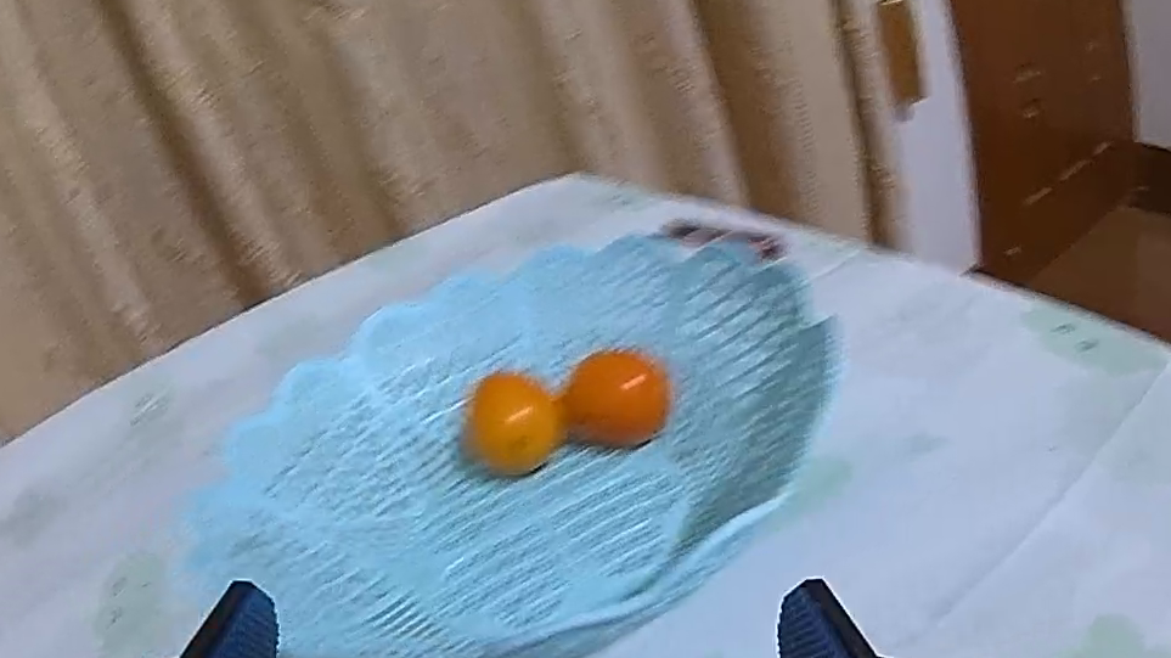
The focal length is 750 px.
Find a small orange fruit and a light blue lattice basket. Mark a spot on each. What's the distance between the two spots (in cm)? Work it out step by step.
Small orange fruit: pixel (620, 391), depth ~ 26.1 cm
Light blue lattice basket: pixel (410, 566), depth ~ 26.4 cm
Gap in the image plane ~ 9.8 cm
Depth gap = 26.4 - 26.1 = 0.3 cm
Straight-line distance = sqrt(gap in the image plane**2 + depth gap**2) = sqrt(9.8**2 + 0.3**2) = 9.8 cm
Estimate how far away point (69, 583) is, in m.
0.335
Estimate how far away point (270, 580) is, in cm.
22.8
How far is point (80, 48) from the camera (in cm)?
61.5
